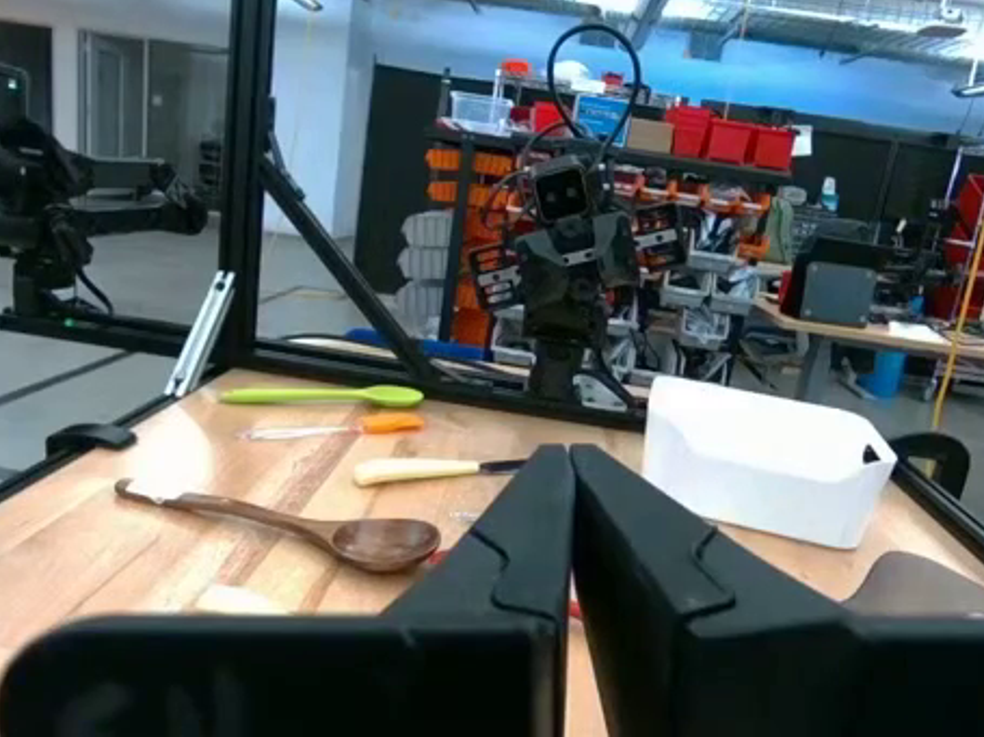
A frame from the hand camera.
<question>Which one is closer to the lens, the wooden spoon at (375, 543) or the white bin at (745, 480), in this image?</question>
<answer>It's the wooden spoon.</answer>
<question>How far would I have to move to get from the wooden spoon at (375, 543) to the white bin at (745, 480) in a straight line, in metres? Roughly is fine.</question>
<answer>My estimate is 0.30 metres.</answer>
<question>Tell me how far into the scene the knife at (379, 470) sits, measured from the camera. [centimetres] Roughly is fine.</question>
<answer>I'd estimate 57 centimetres.</answer>
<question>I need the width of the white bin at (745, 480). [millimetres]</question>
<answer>I'd put it at 175 millimetres.</answer>
